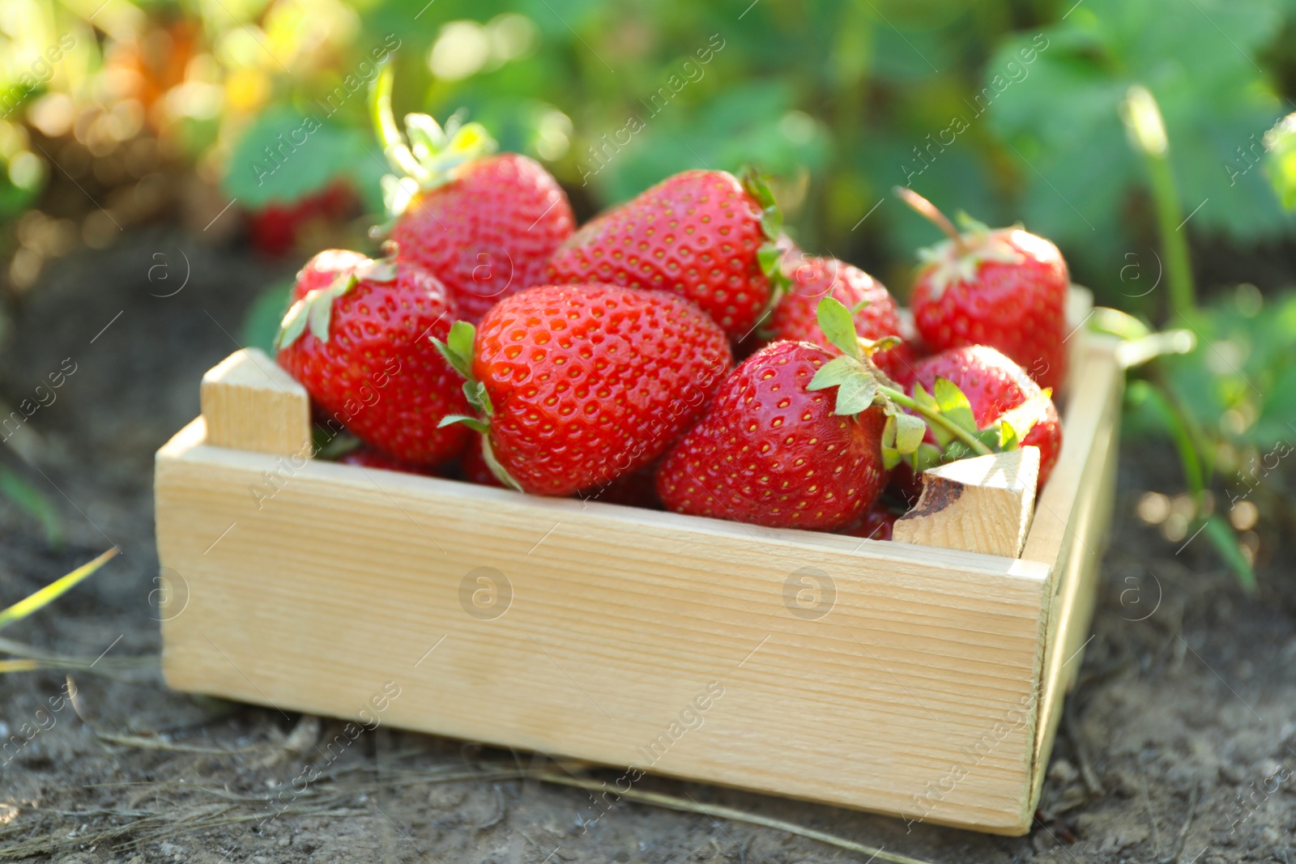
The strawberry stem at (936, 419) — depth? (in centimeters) Approximately 29.3 cm.
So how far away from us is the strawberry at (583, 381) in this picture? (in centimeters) Approximately 29.4 cm.
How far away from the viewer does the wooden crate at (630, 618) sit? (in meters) Approximately 0.307 m.
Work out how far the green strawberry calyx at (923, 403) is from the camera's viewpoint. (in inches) Approximately 11.6 in.
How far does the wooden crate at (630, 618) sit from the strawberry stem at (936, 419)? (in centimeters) Approximately 6.1 cm.
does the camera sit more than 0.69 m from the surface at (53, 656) No.
